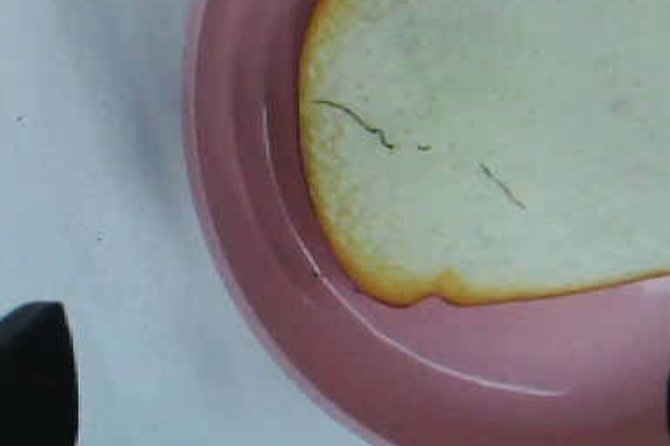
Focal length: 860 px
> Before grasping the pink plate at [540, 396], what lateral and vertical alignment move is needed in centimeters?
right by 5.2 cm and down by 9.3 cm
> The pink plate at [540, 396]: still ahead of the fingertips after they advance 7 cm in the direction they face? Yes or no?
yes
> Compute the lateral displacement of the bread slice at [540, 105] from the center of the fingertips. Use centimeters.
right by 4.6 cm
